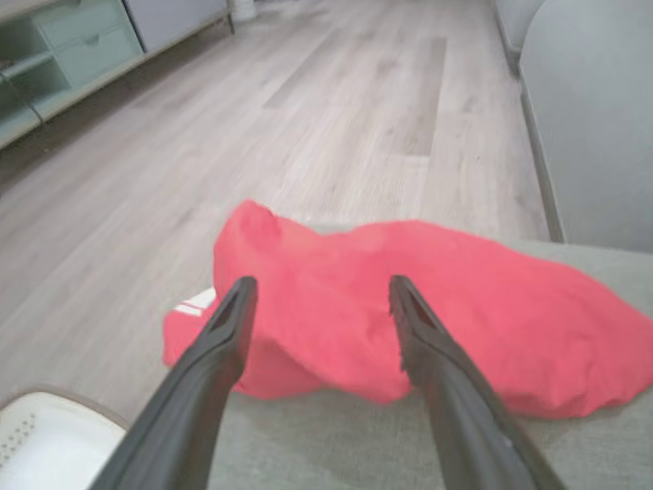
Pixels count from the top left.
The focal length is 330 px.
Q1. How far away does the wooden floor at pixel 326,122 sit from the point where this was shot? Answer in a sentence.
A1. The wooden floor at pixel 326,122 appears at a camera distance of 1286 millimetres.

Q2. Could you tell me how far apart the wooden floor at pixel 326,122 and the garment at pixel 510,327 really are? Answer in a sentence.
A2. A straight line from the wooden floor at pixel 326,122 to the garment at pixel 510,327 would be 1200 millimetres long.

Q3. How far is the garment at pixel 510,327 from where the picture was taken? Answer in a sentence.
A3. The range from the camera to the garment at pixel 510,327 is 212 millimetres.

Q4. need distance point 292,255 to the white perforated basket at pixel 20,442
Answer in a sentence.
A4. Point 292,255 and the white perforated basket at pixel 20,442 are 579 millimetres apart.

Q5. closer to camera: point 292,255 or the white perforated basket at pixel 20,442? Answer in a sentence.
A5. Of the two, point 292,255 and the white perforated basket at pixel 20,442, the one nearest the camera is point 292,255.

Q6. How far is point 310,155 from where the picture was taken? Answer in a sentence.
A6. Point 310,155 appears at a camera distance of 1130 millimetres.

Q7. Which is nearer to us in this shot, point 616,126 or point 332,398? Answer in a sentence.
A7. From the camera's viewpoint, the closer of point 616,126 and point 332,398 is point 332,398.

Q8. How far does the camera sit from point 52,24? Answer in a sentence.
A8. Point 52,24 sits 1256 millimetres from the camera.

